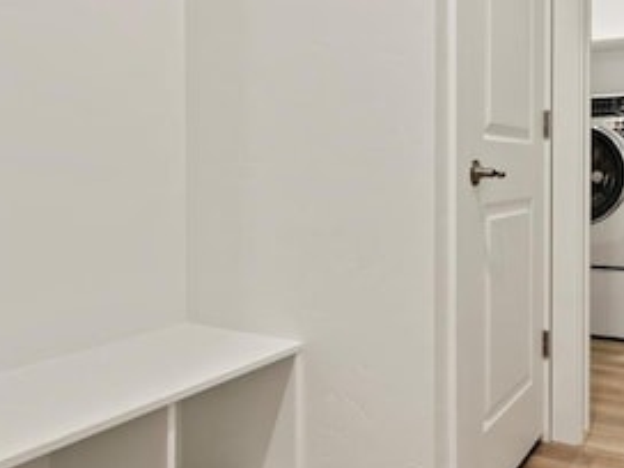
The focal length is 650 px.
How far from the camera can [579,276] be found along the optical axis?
6.89ft

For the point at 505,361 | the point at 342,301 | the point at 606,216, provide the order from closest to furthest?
the point at 342,301 < the point at 505,361 < the point at 606,216

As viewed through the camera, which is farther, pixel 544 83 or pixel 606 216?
pixel 606 216

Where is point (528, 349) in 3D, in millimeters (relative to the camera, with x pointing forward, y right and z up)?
(2033, 684, -355)

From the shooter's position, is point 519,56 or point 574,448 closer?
point 519,56

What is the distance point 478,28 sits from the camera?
1.51 meters

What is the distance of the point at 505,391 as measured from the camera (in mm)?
1859

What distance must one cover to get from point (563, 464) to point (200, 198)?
4.48 feet

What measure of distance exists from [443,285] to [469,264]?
12 centimetres

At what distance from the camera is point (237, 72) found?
1.68m

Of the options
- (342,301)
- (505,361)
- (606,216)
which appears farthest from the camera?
(606,216)

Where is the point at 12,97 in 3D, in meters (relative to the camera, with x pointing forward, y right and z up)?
(1.44, -0.62, 0.30)

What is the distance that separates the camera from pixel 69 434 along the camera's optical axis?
1148 mm

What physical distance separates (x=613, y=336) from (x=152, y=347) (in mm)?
2703

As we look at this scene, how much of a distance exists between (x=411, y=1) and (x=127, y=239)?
911 mm

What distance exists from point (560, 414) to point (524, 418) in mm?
238

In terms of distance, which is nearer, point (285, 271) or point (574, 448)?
point (285, 271)

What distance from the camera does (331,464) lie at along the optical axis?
1.60 m

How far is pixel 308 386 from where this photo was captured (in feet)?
5.34

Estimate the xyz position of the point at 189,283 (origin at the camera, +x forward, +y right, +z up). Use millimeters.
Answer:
(1857, -322, -124)

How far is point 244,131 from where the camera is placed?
5.53 ft

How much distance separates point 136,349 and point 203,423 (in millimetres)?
324

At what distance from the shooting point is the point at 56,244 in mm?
1554
